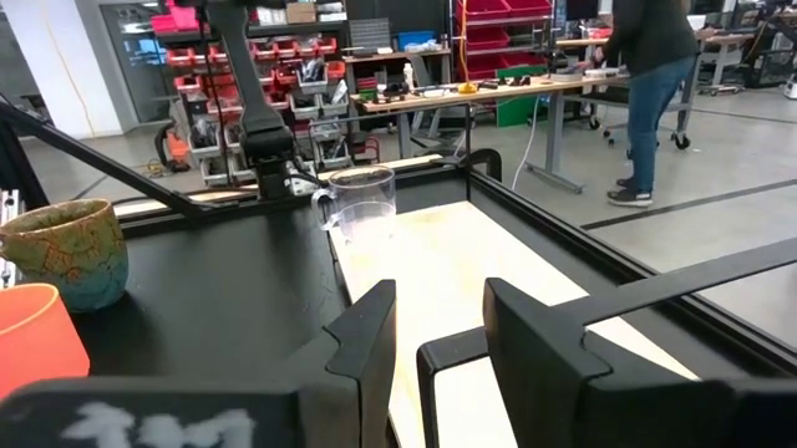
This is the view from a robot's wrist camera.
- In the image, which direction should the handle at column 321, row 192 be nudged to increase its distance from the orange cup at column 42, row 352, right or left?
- Right
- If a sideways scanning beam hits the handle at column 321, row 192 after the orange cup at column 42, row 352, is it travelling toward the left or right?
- Right
